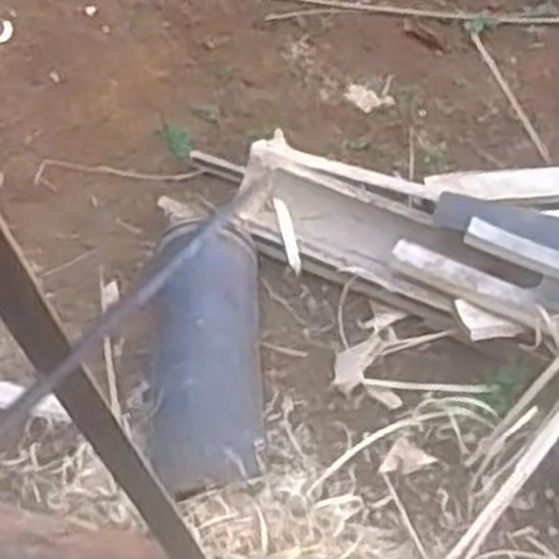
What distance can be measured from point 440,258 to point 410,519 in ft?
0.739

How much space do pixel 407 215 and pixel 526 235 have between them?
0.118 metres

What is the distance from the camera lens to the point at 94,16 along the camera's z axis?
1.100 metres

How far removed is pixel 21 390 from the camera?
798 mm

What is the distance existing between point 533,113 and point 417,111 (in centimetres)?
13.2

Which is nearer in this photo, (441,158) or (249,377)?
(249,377)

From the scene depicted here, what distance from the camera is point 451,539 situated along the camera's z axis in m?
0.762

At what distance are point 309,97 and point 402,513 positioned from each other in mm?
470

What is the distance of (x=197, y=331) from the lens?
781 mm

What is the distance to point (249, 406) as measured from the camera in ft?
2.470

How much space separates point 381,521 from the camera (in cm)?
77.0

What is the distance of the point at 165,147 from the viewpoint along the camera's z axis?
989 mm

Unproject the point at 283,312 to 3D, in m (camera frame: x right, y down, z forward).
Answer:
(0.003, 0.028, 0.879)

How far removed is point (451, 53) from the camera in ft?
3.634

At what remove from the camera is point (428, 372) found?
85.7 cm

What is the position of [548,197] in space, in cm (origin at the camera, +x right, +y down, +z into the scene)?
(26.8, -8.2, 95.4)

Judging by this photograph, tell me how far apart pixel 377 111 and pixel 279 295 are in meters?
0.273

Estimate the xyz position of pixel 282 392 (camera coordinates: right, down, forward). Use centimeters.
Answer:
(0.2, 9.4, 83.5)

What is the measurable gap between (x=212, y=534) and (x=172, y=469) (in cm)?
5.9
